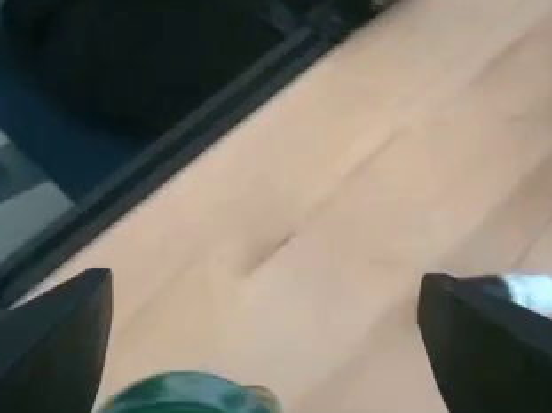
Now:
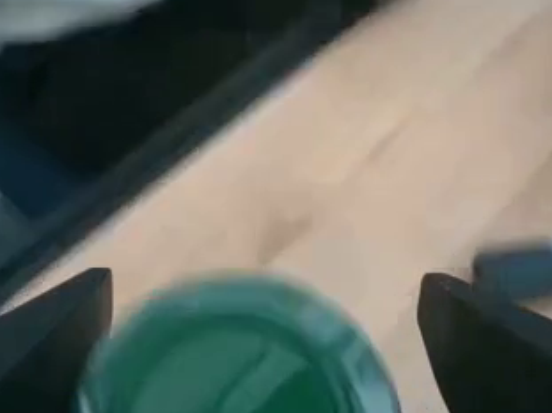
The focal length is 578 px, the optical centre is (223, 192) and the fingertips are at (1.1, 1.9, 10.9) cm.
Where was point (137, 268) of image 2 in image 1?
[136, 271]
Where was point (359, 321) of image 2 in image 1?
[330, 334]
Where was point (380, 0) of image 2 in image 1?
[378, 9]
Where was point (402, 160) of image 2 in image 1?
[383, 177]
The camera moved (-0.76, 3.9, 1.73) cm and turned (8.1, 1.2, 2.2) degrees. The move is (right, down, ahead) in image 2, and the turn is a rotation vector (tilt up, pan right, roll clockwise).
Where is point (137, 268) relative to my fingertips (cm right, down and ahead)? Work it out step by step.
In image 1: (136, 271)
Lens distortion: small
Without the rotation = (136, 271) rotated by (-8.1, -1.2, -2.2) degrees = (126, 361)
Disparity in y = 361 − 268 = 93 px
Pixels from centre = 361 − 192 = 169 px
Depth = (focal length × move down − pixels from centre × move ahead) / disparity = (578 × 3.9 − 169 × 1.73) / 93 = (2254.2 − 292.37) / 93 = 1961.83 / 93 = 21.1 cm
Right of the camera = (x − centre x) × depth / focal length = (137 − 223) × 21.1 / 578 = -3.1 cm
Down from the camera = (y − centre y) × depth / focal length = (268 − 192) × 21.1 / 578 = 2.8 cm
Offset = (right, down, depth) − fingertips = (-3.1, 2.8, 21.1) − (1.1, 1.9, 10.9) = (-4.2, 0.9, 10.2) cm
Between the fingers? no
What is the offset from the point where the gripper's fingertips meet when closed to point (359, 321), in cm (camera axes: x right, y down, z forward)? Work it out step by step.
In image 1: (330, 334)
Lens distortion: small
Without the rotation = (330, 334) rotated by (-8.1, -1.2, -2.2) degrees = (329, 419)
Disparity in y = 419 − 321 = 98 px
Pixels from centre = 419 − 192 = 227 px
Depth = (focal length × move down − pixels from centre × move ahead) / disparity = (578 × 3.9 − 227 × 1.73) / 98 = (2254.2 − 392.71) / 98 = 1861.49 / 98 = 19.0 cm
Right of the camera = (x − centre x) × depth / focal length = (359 − 223) × 19.0 / 578 = 4.5 cm
Down from the camera = (y − centre y) × depth / focal length = (321 − 192) × 19.0 / 578 = 4.2 cm
Offset = (right, down, depth) − fingertips = (4.5, 4.2, 19.0) − (1.1, 1.9, 10.9) = (3.4, 2.3, 8.1) cm
Between the fingers? no
